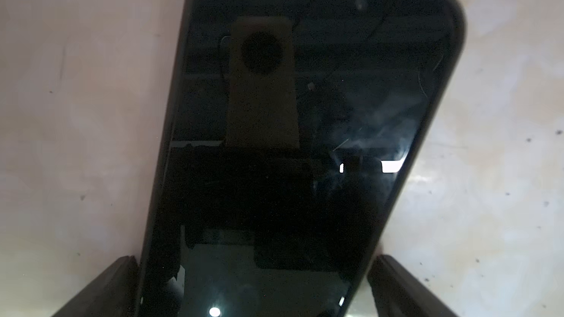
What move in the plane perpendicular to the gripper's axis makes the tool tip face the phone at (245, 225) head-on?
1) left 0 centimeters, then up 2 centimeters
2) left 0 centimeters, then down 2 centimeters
1) left 0 centimeters, then up 2 centimeters
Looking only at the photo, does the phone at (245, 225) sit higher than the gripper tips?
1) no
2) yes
2) yes
